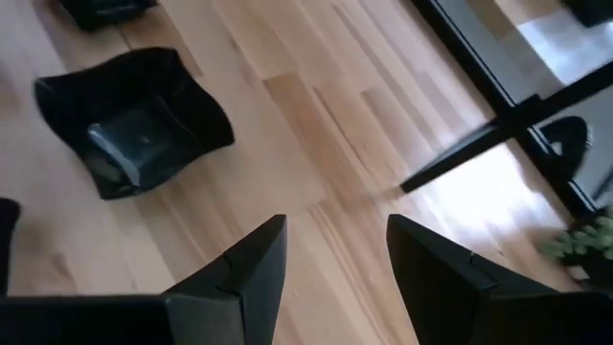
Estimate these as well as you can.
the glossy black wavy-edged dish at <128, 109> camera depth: 20 cm
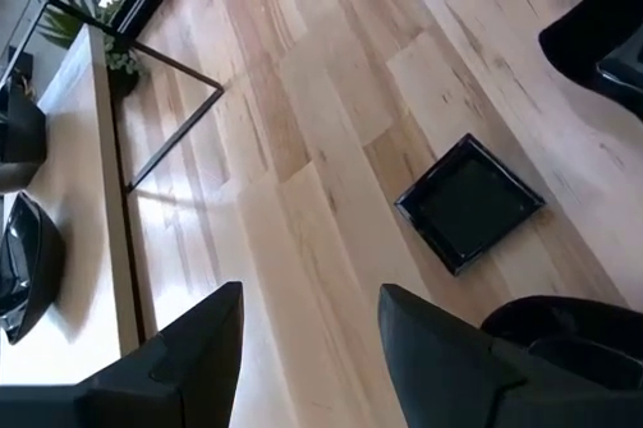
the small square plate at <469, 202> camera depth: 26 cm
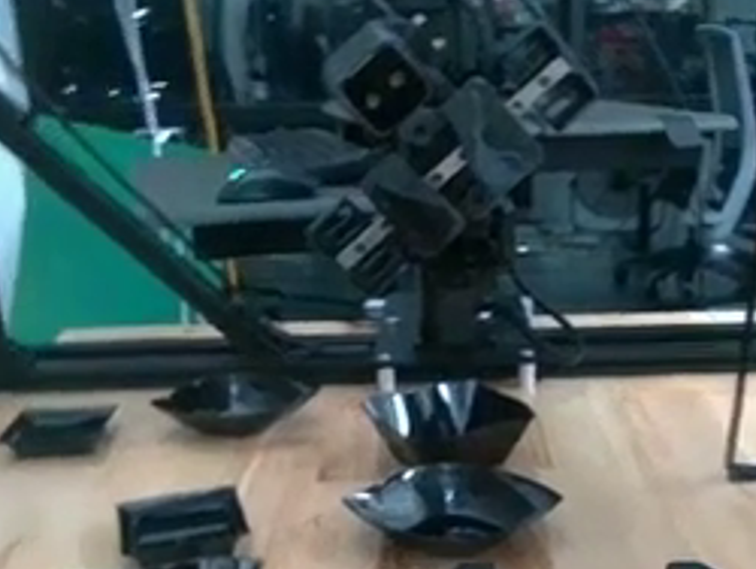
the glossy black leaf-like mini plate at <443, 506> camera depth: 50 cm
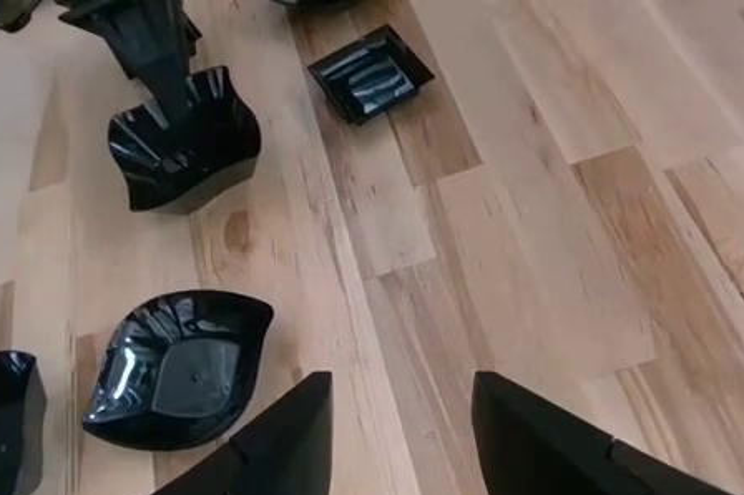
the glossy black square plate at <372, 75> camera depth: 34 cm
